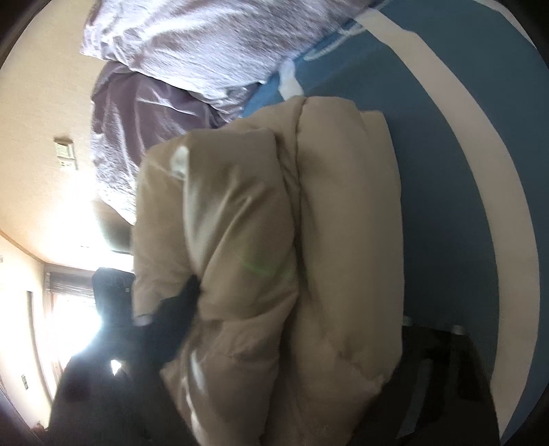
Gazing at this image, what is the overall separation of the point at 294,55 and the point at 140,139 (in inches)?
12.52

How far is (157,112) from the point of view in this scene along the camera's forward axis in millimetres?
304

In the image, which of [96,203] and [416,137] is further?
[96,203]

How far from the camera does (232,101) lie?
29.8 cm

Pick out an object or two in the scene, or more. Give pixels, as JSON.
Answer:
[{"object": "lilac quilt", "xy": [192, 45]}, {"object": "blue striped cover", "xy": [463, 172]}, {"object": "garment", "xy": [275, 240]}]

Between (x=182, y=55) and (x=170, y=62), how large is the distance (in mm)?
25

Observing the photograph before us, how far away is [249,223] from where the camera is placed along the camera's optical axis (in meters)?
0.079

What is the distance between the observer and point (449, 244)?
0.263ft

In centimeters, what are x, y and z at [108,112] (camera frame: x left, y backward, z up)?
(33.2, -28.4, 22.6)

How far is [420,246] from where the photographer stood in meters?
0.094

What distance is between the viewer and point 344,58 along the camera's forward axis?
0.148 metres

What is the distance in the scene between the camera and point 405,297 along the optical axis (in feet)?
0.317

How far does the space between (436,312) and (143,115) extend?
47.0cm

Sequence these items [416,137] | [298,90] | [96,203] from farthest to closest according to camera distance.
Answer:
1. [96,203]
2. [298,90]
3. [416,137]

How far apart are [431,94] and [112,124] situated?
500 millimetres

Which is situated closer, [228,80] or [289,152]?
[289,152]

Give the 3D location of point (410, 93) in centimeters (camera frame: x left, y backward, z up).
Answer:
(-9.2, -9.9, 8.8)

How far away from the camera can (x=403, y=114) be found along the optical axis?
4.15 inches
